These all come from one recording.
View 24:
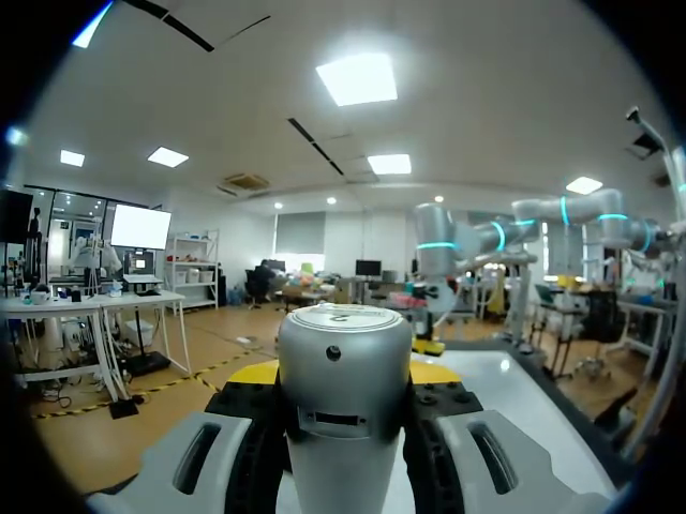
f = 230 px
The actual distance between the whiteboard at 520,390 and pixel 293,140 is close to 3.1 m.
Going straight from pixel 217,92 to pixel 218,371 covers 2.7 m.
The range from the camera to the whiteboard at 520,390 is 0.4 m.
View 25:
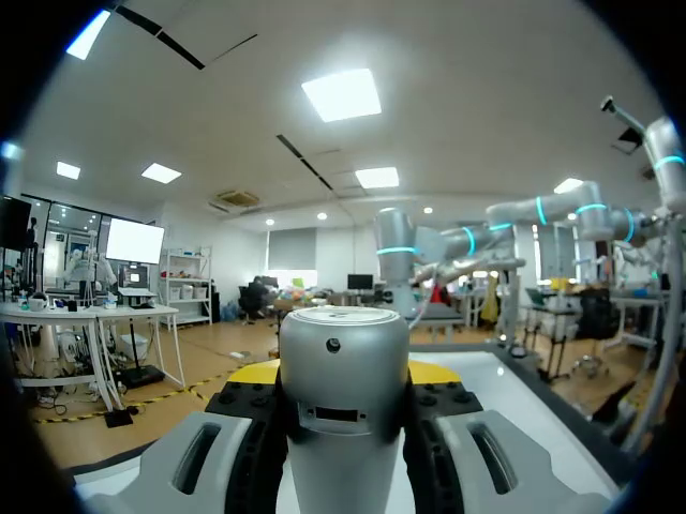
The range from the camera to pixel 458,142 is 2.3 m.
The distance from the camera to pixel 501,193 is 3.4 m.
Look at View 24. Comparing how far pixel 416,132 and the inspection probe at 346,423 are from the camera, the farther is pixel 416,132.
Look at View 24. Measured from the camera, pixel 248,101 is 1.7 m away.
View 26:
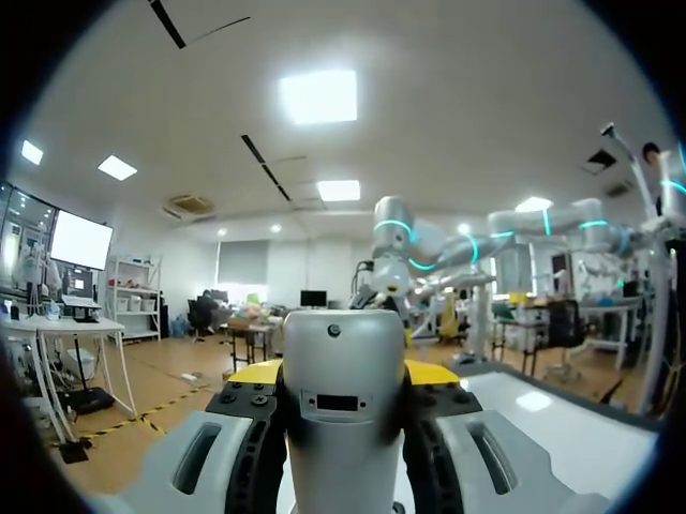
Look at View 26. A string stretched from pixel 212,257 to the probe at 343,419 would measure 5.9 m.
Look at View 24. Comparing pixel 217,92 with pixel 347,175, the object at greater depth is pixel 347,175.
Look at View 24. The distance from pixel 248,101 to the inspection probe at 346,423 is 2.5 m.
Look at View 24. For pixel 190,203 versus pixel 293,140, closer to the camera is pixel 293,140.
